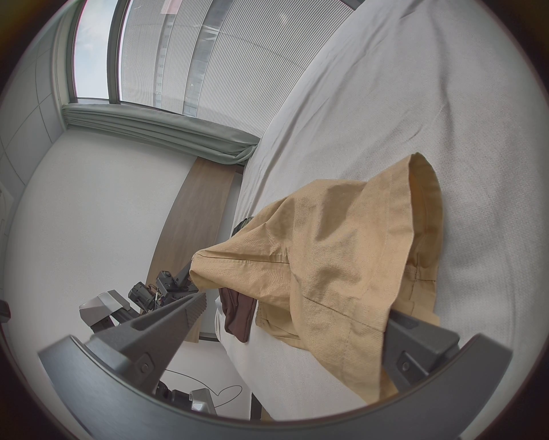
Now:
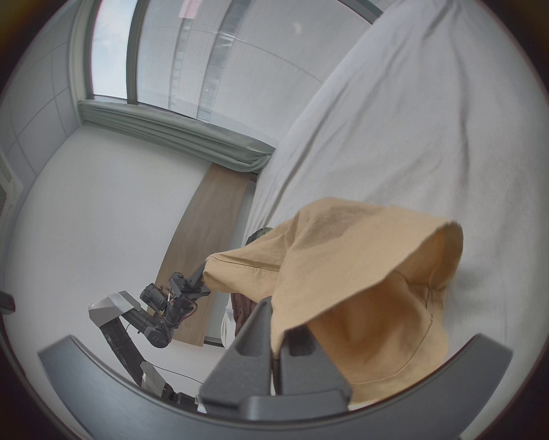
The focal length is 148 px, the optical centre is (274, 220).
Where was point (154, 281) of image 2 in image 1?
[145, 280]
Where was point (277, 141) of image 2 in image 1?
[262, 131]
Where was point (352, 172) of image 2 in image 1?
[329, 151]
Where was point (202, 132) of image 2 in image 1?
[185, 126]
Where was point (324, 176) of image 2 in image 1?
[303, 159]
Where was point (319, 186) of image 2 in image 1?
[298, 169]
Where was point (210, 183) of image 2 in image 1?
[196, 178]
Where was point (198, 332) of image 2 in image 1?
[193, 329]
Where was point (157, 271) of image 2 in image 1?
[147, 271]
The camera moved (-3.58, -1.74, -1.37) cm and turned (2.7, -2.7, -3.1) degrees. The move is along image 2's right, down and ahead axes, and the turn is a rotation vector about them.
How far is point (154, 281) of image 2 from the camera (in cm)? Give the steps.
In image 1: (145, 280)
Lens distortion: too large to triangulate
Depth by eye ≈ 75.0 cm
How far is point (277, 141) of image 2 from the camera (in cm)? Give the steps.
In image 1: (262, 131)
Lens distortion: too large to triangulate
Depth by eye ≈ 126.2 cm
